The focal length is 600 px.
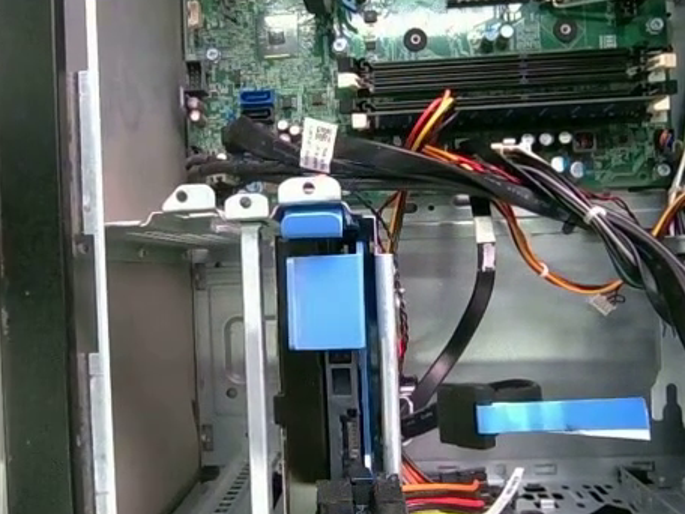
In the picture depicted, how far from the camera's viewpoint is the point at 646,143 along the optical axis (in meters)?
0.300

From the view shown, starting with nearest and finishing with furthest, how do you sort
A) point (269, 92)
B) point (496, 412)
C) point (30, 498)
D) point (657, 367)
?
point (496, 412) → point (30, 498) → point (657, 367) → point (269, 92)

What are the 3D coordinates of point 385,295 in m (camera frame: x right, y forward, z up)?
(0.012, 0.176, -0.011)

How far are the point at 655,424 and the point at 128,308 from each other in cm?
26.8

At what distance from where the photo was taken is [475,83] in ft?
0.975

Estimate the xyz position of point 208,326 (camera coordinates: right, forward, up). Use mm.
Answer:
(-73, 319, -38)

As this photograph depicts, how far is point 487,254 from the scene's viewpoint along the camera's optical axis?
0.256m

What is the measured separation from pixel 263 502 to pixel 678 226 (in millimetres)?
225

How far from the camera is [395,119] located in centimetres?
28.4

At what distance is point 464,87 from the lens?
0.298 meters

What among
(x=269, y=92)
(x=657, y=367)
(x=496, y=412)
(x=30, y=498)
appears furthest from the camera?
(x=269, y=92)

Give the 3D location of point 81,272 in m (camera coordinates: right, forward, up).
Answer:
(-0.070, 0.157, -0.004)

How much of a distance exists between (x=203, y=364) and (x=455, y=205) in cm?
15.8

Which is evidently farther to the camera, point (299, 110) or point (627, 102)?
point (299, 110)

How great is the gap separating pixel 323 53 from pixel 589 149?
141 millimetres

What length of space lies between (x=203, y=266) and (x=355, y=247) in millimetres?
163

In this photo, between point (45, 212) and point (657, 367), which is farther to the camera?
point (657, 367)

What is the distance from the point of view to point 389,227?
256mm

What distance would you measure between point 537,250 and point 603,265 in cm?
3.4

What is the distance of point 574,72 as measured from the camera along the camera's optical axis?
0.976ft

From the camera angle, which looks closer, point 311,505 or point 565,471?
point 311,505

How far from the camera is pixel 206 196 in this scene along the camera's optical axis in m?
0.166

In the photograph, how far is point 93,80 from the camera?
16.0 cm
